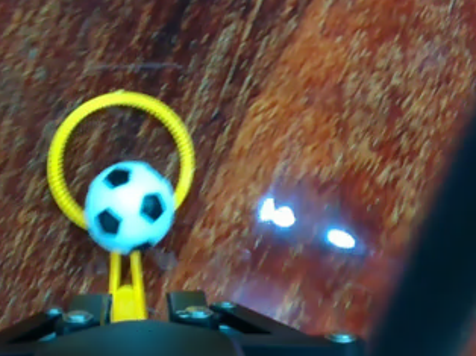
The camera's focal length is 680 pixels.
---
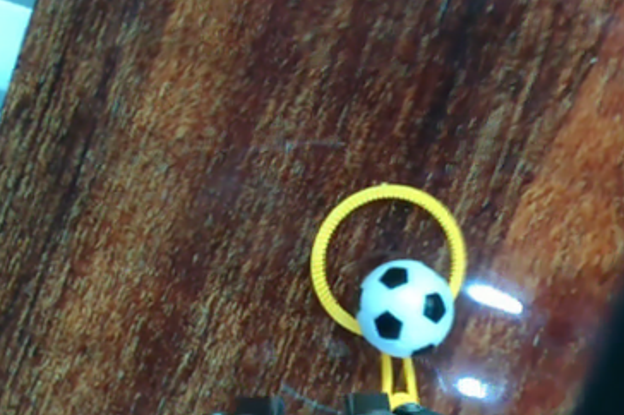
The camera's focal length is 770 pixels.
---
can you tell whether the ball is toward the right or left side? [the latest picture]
right
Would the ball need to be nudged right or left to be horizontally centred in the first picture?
right
